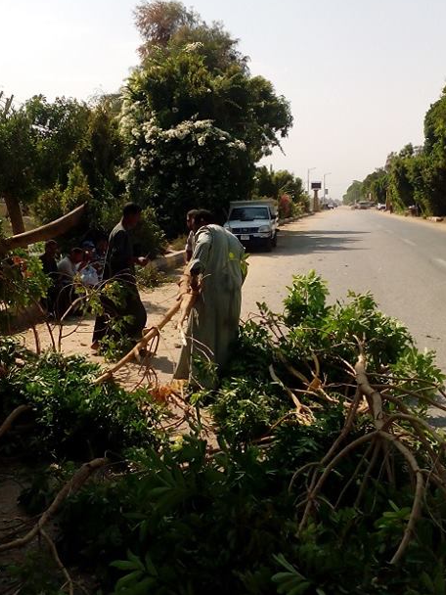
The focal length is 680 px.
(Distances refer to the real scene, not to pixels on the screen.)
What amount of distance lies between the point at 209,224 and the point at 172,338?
275 cm

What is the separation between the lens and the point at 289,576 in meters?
1.65

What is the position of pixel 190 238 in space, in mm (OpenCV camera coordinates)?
(-372, -672, 7656)

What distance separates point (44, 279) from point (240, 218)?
18.2 metres

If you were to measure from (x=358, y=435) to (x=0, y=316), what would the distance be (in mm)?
2789

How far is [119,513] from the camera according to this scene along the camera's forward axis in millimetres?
3093

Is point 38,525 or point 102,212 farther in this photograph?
point 102,212

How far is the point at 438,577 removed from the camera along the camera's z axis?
1.63 metres

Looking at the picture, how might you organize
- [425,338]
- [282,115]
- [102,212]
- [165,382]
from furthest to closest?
[282,115], [102,212], [425,338], [165,382]

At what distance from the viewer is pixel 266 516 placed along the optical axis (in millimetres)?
1930

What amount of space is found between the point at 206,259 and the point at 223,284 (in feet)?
0.89

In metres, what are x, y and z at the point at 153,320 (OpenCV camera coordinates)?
(-1.08, 0.35, 10.44)

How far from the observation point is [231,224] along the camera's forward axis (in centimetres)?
2286

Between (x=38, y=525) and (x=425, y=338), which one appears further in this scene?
(x=425, y=338)

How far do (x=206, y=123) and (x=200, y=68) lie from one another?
2.95m

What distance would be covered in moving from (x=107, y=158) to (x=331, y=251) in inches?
301

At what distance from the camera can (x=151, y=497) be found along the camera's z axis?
6.86 ft

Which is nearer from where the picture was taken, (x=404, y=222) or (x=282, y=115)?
(x=282, y=115)

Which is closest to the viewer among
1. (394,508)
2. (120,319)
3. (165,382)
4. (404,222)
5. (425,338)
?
(394,508)

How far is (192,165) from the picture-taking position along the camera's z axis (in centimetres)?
2211

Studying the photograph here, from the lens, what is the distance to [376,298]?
11186 mm

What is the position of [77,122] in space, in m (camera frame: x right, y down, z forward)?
(-3.50, -4.21, 16.23)

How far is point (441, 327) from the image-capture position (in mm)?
8857
